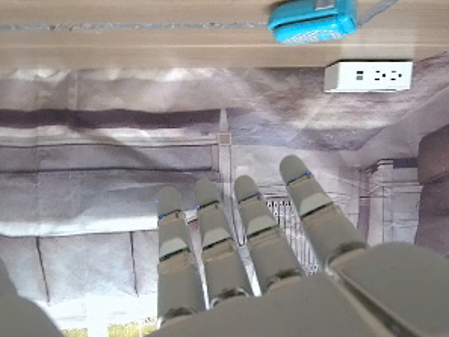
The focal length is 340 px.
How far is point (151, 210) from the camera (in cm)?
69.9
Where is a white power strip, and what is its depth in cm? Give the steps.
Pixel: (354, 76)
Endpoints: (325, 77), (411, 77)
Span in pixels = 411 - 325 = 86 px
Physical span: about 15.3 cm
Distance from the camera = focal length * physical span / span in pixels = 340 * 15.3 / 86 = 60.5 cm
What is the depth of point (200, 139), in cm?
73.5
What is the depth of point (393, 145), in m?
0.713
